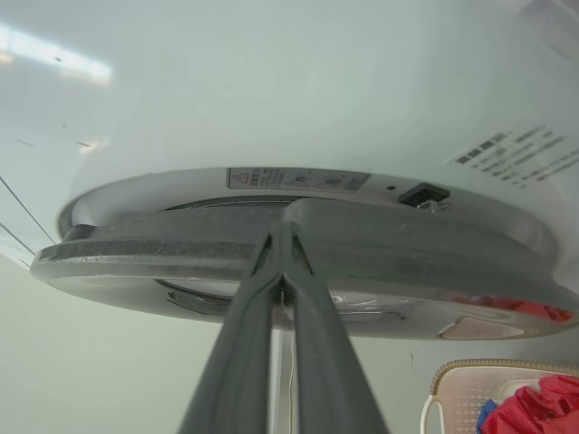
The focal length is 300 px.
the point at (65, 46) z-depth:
9 centimetres
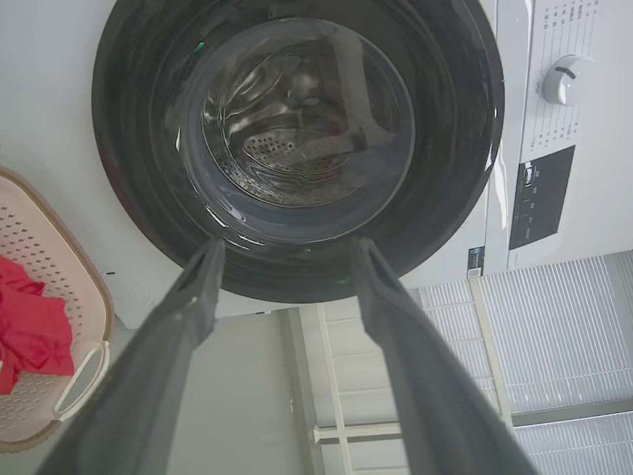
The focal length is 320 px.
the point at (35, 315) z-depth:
39 centimetres
